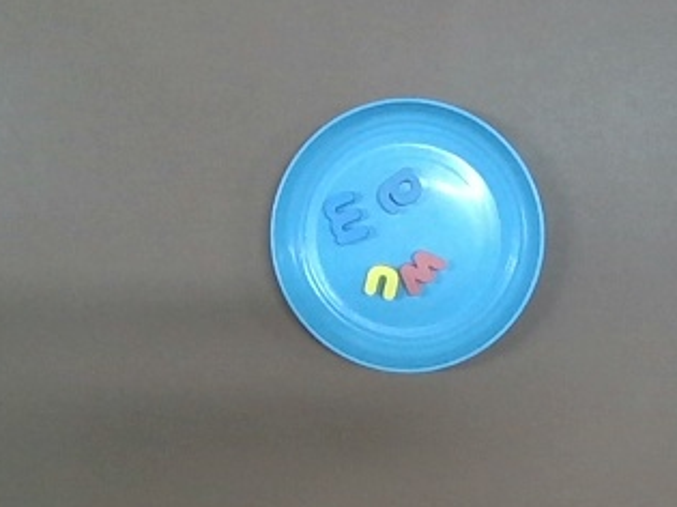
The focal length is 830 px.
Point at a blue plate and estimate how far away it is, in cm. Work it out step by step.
Pixel: (409, 224)
Edges: (271, 236), (542, 236)
Span in pixels = 542 − 271 = 271 px
Actual span ≈ 19.5 cm
Distance from the camera = focal length × actual span ÷ span in pixels = 830 × 19.5 ÷ 271 = 59.7 cm
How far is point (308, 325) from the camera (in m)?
0.609
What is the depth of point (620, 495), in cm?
64.0
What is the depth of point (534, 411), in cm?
63.5
